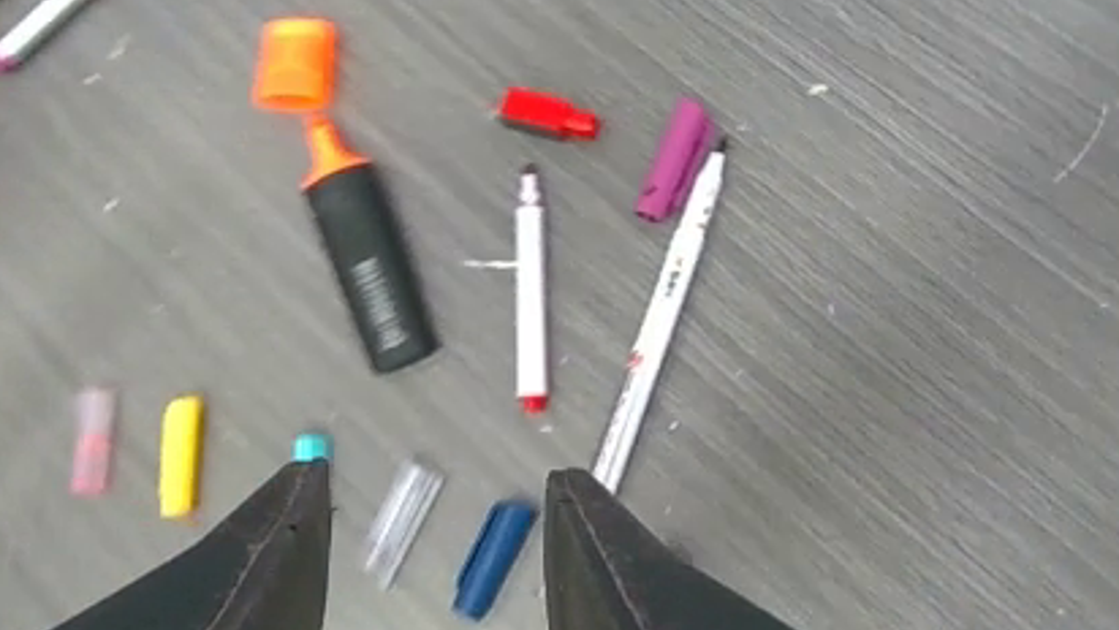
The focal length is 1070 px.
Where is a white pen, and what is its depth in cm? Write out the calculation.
Location: (528, 218)
Opposite edges: (532, 167), (532, 411)
Span in the image = 411 − 167 = 244 px
True span ≈ 8.6 cm
Depth = focal length × true span / span in the image = 1070 × 8.6 / 244 = 37.7 cm
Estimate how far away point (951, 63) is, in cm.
34.9
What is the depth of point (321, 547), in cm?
14.0
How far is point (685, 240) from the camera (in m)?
0.354
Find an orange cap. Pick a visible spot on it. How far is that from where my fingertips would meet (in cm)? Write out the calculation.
Where the fingertips would meet: pixel (434, 487), depth ≈ 14.9 cm
Orange cap: pixel (297, 47), depth ≈ 39.6 cm
Forward = object depth − fingertip depth = 39.6 − 14.9 = 24.7 cm
Right of the fingertips ≈ -5.4 cm
Down from the fingertips ≈ -13.4 cm
Straight-line distance = √(forward² + right² + down²) = √(24.7² + (-5.4)² + (-13.4)²) = 28.6 cm
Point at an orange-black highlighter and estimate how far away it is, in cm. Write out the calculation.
Location: (346, 196)
Opposite edges: (327, 253), (398, 226)
Span in the image = √((398 − 327)² + (253 − 226)²) = 76 px
True span ≈ 2.7 cm
Depth = focal length × true span / span in the image = 1070 × 2.7 / 76 = 38.0 cm
